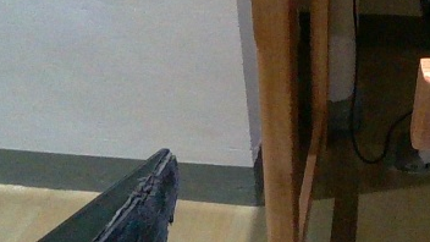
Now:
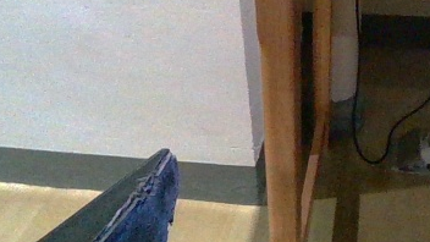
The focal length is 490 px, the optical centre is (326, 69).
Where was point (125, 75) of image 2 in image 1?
[122, 76]
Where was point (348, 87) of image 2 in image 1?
[346, 87]
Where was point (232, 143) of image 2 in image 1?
[230, 144]
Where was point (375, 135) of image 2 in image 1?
[373, 135]
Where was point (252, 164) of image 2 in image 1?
[250, 165]
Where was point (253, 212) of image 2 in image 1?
[251, 212]
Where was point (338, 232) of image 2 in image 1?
[337, 233]
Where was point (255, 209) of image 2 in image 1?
[254, 210]
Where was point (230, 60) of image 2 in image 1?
[227, 61]
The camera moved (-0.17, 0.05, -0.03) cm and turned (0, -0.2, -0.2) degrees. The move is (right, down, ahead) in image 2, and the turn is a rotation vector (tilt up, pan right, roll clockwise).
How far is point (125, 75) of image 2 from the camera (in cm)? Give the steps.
Same point in image 1: (122, 76)
Lens distortion: small
With the camera's turn undone = (122, 76) rotated by (0, 0.2, 0.2) degrees = (124, 75)
Parallax in x = 124 − 125 = -1 px, too small to triangulate
Depth ≈ 86.0 cm
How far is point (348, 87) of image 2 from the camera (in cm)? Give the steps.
Same point in image 1: (346, 87)
Lens distortion: small
With the camera's turn undone = (346, 87) rotated by (0, 0.2, 0.2) degrees = (348, 87)
Parallax in x = 348 − 348 = 0 px, too small to triangulate
Depth ≈ 109.9 cm
